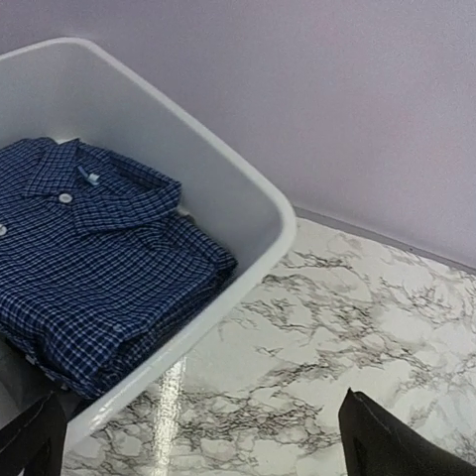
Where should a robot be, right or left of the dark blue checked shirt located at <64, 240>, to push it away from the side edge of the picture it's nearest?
left

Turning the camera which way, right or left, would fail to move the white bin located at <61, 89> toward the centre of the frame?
right

